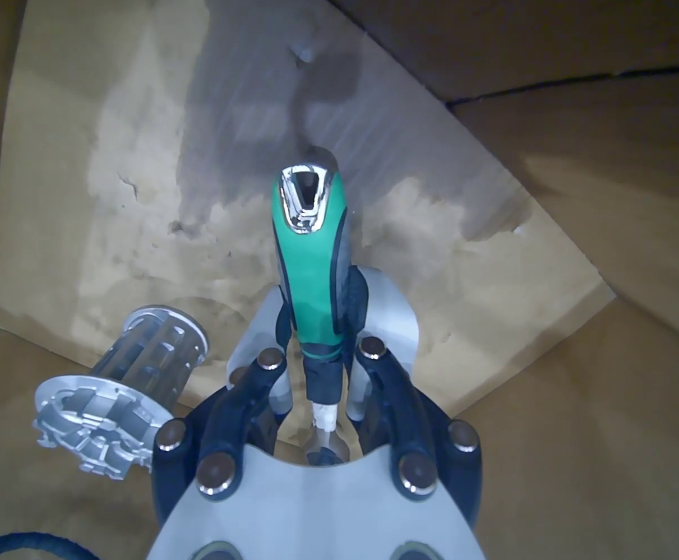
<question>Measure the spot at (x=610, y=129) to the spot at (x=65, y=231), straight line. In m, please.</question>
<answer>0.201 metres.</answer>
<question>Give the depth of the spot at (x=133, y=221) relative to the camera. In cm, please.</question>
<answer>10.9 centimetres.</answer>
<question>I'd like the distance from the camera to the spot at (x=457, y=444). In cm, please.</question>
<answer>6.7 centimetres.</answer>
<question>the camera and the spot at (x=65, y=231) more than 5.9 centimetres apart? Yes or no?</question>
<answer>Yes.</answer>
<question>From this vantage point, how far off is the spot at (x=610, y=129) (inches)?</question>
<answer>2.7 inches.</answer>
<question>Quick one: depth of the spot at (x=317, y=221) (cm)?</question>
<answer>8.0 centimetres.</answer>
